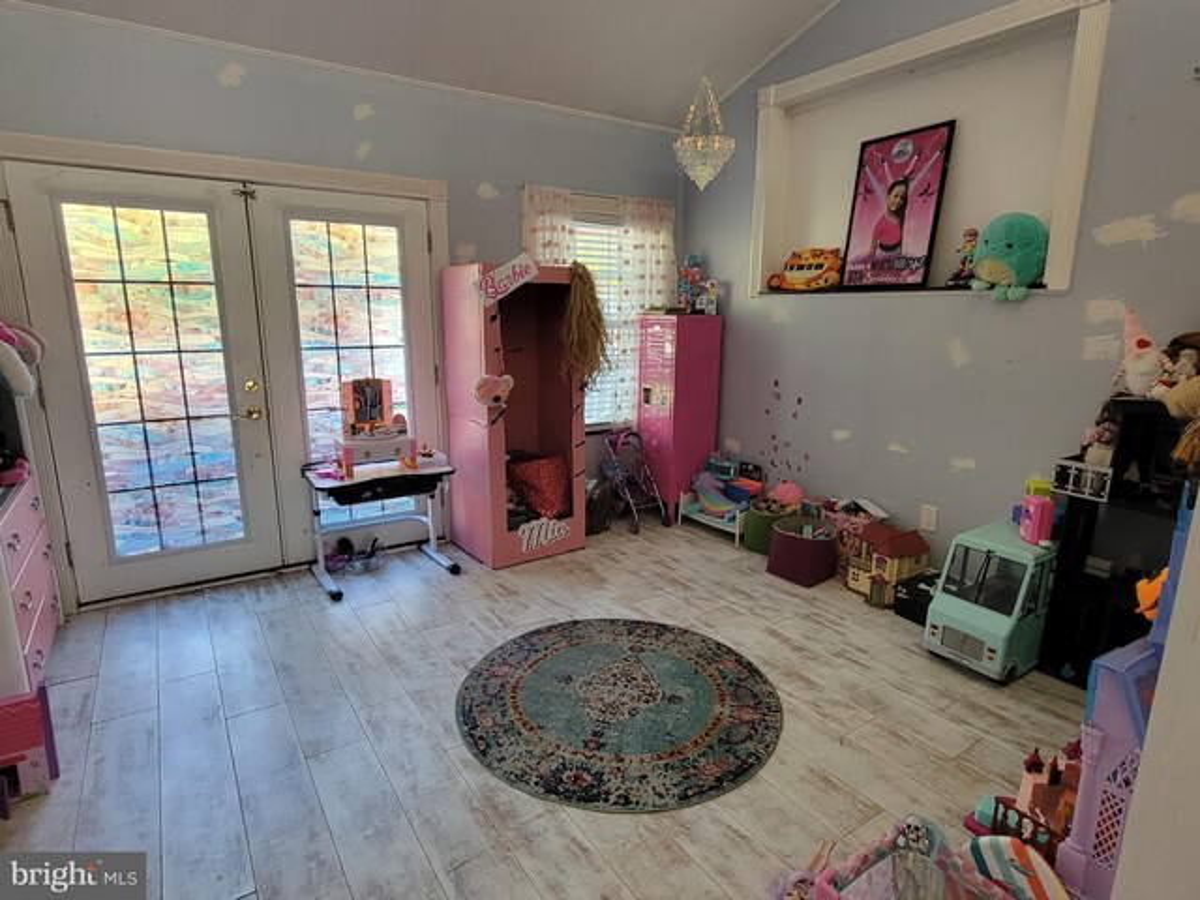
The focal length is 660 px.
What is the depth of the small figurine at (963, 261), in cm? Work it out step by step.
Edge pixels: (976, 228), (956, 287)
Physical span ≈ 30.0 cm
Span in the image = √((976 - 956)² + (287 - 228)²) = 62 px
Distance = focal length · physical span / span in the image = 660 · 30.0 / 62 = 319.4 cm
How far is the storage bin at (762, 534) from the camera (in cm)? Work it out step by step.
Edge pixels: (766, 510), (752, 552)
Physical span ≈ 26.4 cm
Span in the image = √((766 - 752)² + (552 - 510)²) = 44 px
Distance = focal length · physical span / span in the image = 660 · 26.4 / 44 = 396.0 cm
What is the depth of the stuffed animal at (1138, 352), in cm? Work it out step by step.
Edge pixels: (1133, 309), (1124, 392)
Physical span ≈ 30.4 cm
Span in the image = √((1133 - 1124)² + (392 - 309)²) = 83 px
Distance = focal length · physical span / span in the image = 660 · 30.4 / 83 = 241.7 cm
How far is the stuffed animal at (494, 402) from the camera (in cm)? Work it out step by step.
Edge pixels: (494, 374), (494, 424)
Physical span ≈ 26.5 cm
Span in the image = 424 - 374 = 50 px
Distance = focal length · physical span / span in the image = 660 · 26.5 / 50 = 349.8 cm
